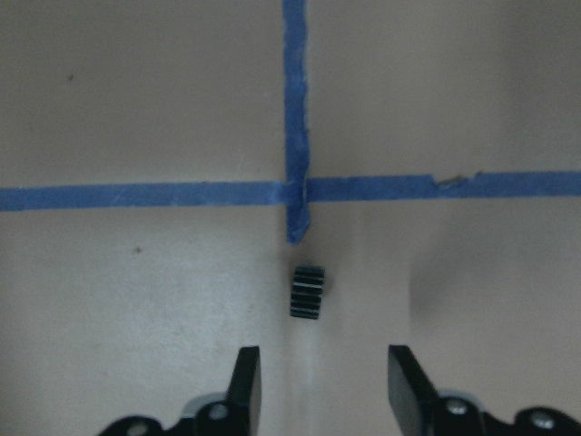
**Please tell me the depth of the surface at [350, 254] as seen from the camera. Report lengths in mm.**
179 millimetres

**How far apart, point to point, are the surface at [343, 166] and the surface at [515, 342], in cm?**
10.7 centimetres

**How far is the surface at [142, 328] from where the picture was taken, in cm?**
19.2 centimetres

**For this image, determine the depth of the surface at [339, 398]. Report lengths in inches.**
7.6 inches

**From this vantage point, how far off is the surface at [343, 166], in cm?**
17.2 centimetres

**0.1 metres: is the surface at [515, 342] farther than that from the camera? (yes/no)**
Yes

